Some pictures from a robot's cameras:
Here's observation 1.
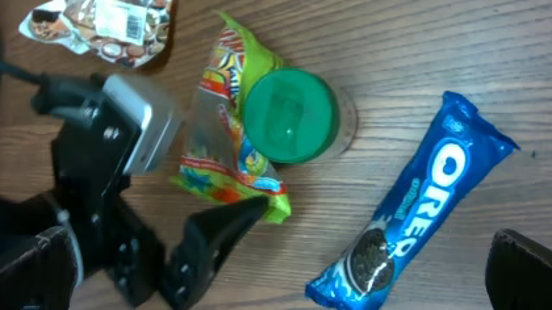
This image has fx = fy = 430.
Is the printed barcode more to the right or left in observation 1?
Left
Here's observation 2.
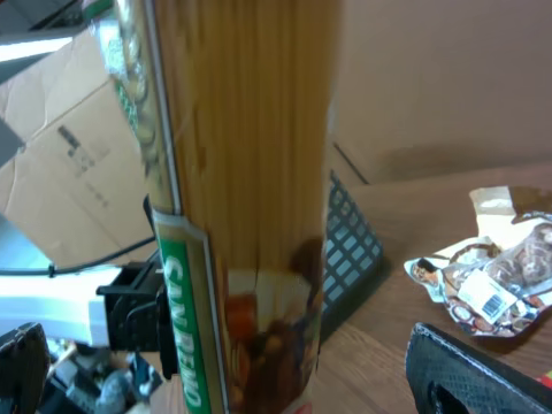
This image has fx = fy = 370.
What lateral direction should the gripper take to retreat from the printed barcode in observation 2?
Left
